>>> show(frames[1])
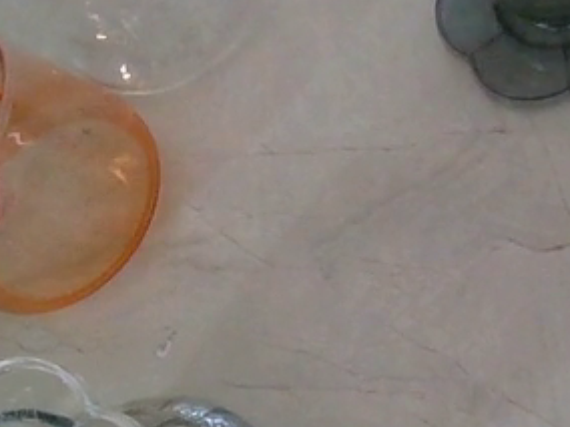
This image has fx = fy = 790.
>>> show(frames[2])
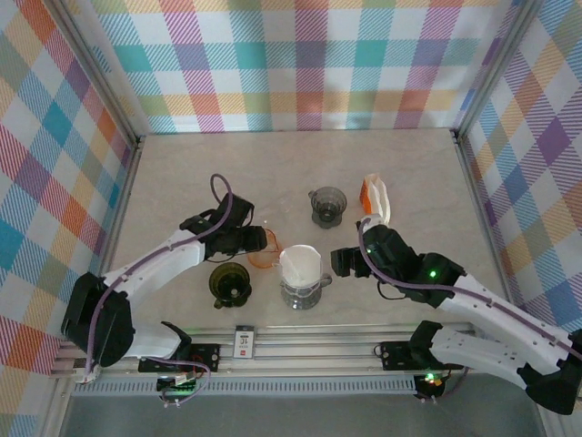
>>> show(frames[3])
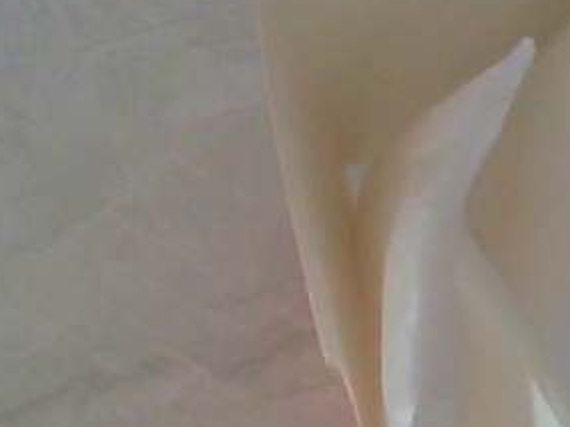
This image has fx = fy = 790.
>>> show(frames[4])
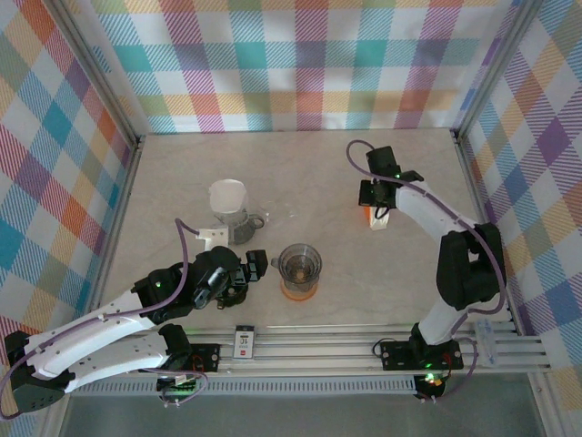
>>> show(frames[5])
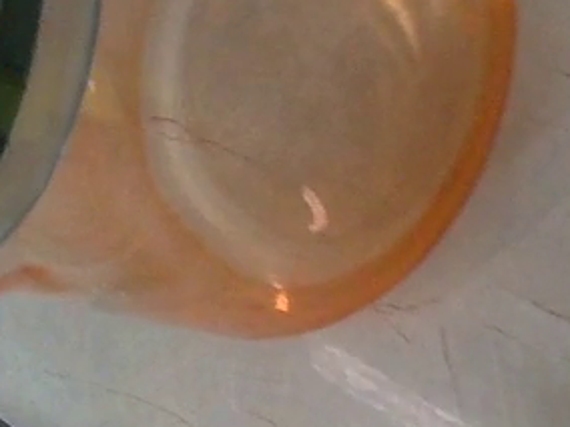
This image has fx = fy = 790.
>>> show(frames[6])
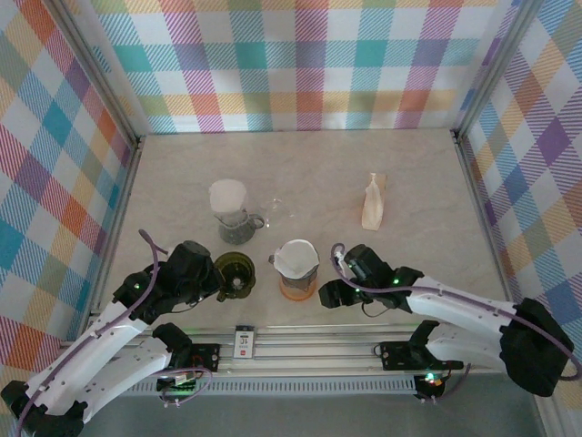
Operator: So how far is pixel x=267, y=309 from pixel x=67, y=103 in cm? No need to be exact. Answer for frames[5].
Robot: The real-world distance between pixel x=267, y=309 and pixel x=67, y=103 is approximately 10 centimetres.
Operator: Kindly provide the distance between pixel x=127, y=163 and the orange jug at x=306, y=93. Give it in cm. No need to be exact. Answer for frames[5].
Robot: The vector from pixel x=127, y=163 to the orange jug at x=306, y=93 has a length of 5 centimetres.
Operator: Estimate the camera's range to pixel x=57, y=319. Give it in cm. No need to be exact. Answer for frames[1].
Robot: The distance between the lens and pixel x=57, y=319 is 35 centimetres.
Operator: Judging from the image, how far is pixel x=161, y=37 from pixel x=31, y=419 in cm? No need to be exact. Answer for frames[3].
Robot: The distance separating pixel x=161, y=37 and pixel x=31, y=419 is roughly 11 centimetres.
